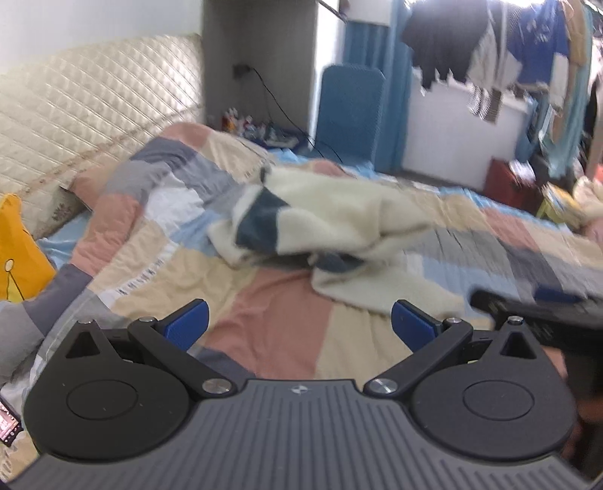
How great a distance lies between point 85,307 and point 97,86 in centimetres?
71.1

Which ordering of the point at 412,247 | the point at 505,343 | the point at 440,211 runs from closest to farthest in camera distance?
the point at 505,343 < the point at 412,247 < the point at 440,211

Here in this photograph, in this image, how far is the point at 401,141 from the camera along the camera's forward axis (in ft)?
6.918

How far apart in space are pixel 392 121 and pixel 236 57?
50.58 inches

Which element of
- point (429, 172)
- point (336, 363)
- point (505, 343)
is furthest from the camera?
point (429, 172)

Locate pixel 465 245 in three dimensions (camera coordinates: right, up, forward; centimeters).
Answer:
(41.8, -2.1, 64.9)

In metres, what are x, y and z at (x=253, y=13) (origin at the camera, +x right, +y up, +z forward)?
(-0.281, 1.243, 1.179)

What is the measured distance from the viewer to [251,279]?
537mm

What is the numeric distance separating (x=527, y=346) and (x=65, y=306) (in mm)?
610

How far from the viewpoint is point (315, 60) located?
4.254 feet

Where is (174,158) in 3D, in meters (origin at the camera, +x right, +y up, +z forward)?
(-0.377, 0.232, 0.740)

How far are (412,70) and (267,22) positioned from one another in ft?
3.899

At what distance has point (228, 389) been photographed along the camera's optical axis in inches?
2.29

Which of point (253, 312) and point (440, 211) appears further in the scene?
point (440, 211)

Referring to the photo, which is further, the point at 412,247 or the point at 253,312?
the point at 412,247

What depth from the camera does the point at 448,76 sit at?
1.222 meters

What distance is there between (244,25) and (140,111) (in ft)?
2.883

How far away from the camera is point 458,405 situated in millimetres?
48

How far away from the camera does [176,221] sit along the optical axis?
0.611m

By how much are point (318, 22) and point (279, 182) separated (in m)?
1.135

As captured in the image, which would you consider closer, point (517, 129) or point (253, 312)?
point (253, 312)

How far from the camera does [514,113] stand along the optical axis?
170.8 centimetres

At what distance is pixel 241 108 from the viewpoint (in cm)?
150.9
